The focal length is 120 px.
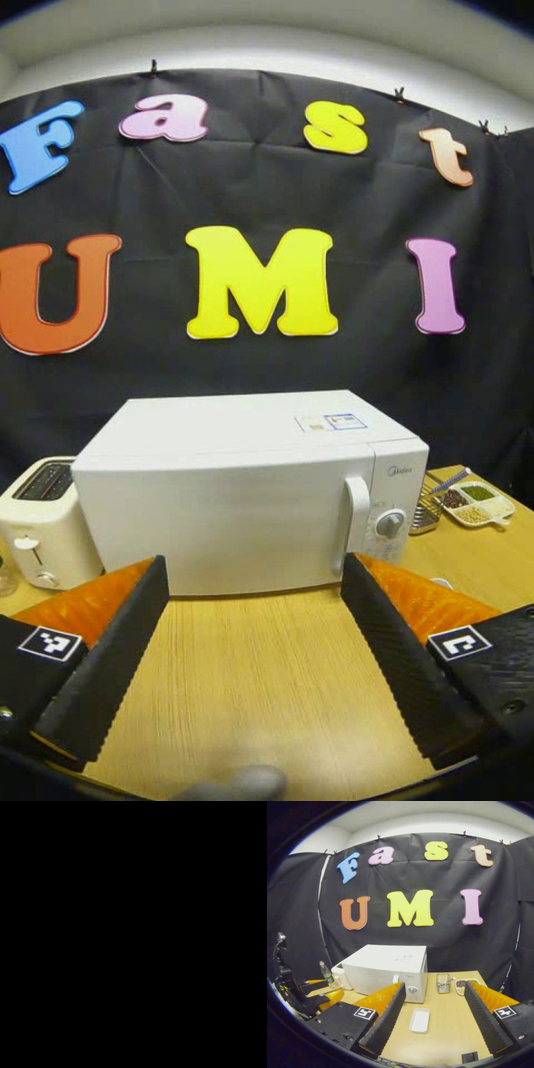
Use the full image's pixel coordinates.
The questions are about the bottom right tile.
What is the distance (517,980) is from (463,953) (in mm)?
636

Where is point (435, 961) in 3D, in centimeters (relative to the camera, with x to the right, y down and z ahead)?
(27.5, 24.9, 91.5)

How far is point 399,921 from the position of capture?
94.2 cm

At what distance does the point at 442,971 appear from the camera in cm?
92.1

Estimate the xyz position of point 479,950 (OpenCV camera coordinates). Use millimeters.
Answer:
(622, 145, 795)

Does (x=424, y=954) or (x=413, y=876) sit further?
(x=413, y=876)

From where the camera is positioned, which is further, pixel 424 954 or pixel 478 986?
pixel 424 954

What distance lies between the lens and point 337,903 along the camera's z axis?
1.006 meters

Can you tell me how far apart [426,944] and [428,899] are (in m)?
0.387

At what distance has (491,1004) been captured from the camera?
6.3 centimetres

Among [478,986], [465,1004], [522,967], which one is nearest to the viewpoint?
[478,986]

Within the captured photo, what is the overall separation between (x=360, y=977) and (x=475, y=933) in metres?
0.856

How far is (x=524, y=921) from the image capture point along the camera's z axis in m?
0.534

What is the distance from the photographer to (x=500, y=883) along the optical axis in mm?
614

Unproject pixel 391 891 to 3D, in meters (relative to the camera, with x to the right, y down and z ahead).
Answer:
(-0.088, -0.386, 0.906)

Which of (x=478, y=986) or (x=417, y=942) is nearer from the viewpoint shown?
(x=478, y=986)

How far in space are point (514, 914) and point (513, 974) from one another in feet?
2.132

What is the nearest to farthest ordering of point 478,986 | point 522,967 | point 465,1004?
1. point 478,986
2. point 465,1004
3. point 522,967

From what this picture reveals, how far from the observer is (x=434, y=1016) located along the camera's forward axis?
1.367 feet

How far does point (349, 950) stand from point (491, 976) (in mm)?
1388

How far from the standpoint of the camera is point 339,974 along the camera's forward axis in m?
0.612

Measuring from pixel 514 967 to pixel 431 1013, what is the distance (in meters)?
0.915

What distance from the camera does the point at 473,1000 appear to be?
3.38 inches
